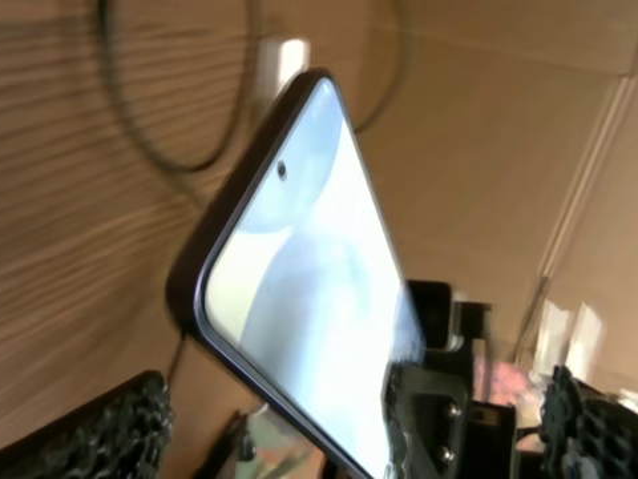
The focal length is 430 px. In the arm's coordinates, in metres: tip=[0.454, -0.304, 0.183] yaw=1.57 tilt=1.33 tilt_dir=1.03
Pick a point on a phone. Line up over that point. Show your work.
Phone: at (290, 301)
Where the gripper would land: (288, 371)
Error right in the image ≈ 0.013 m
Error up in the image ≈ 0.008 m
Image right, in the arm's axes = (cos(yaw), sin(yaw)) = (cos(1.57), sin(1.57)) = (0.001, 1.000)
Image up, in the arm's axes = (-sin(yaw), cos(yaw)) = (-1.000, 0.001)
Move = error right × image right + error up × image up = 0.013 × (0.001, 1.000) + 0.008 × (-1.000, 0.001) = (-0.008, 0.013) m
Target = tip + move = (0.454, -0.304) + (-0.008, 0.013) = (0.446, -0.291) m
Distance to move = √((-0.008)² + 0.013²) = 0.015 m
Lined up already (within 0.02 m)? 0.015 < 0.02, so yes
